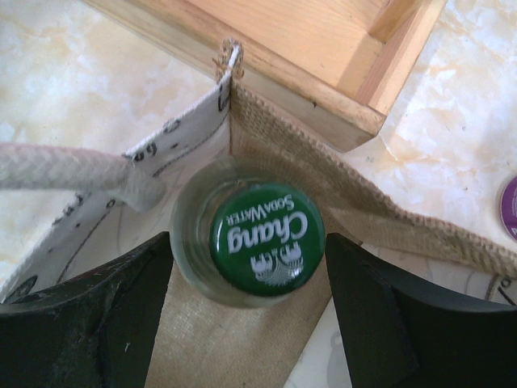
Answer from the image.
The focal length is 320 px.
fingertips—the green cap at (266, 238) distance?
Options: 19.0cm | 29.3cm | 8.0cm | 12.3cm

8.0cm

